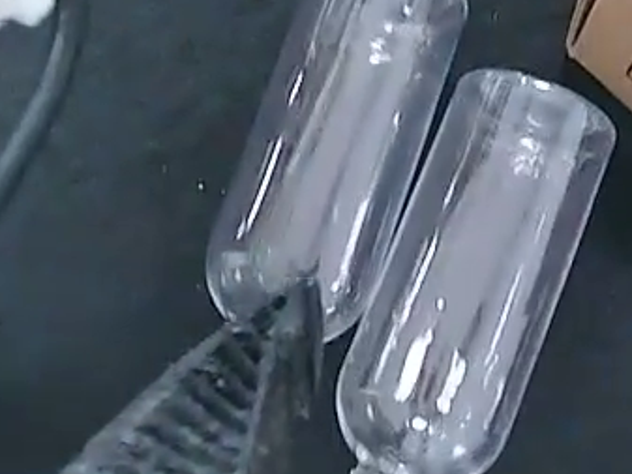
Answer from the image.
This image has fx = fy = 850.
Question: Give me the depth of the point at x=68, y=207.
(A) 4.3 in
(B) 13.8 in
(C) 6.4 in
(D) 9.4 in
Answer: D

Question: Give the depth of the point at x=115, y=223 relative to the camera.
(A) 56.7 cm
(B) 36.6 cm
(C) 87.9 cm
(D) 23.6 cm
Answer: D

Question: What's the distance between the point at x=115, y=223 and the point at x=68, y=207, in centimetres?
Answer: 1.4 cm

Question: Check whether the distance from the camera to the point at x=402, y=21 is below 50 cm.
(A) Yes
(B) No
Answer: A

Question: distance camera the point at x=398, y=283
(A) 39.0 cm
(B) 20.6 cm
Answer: B

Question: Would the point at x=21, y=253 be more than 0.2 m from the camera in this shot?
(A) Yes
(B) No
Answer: A

